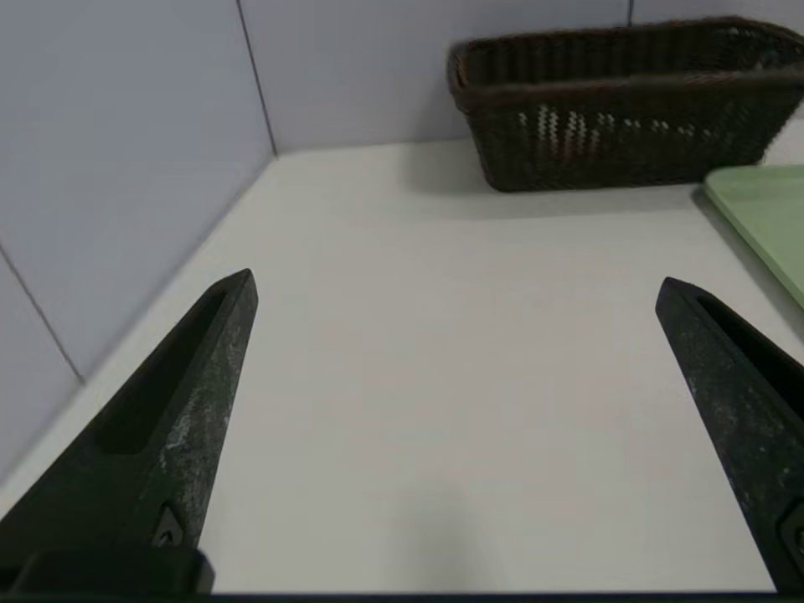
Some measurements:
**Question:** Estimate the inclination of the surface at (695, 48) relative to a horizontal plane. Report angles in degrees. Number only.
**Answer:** 83

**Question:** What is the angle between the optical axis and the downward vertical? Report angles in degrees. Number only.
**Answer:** 56

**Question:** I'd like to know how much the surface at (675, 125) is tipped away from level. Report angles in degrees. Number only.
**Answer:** 67

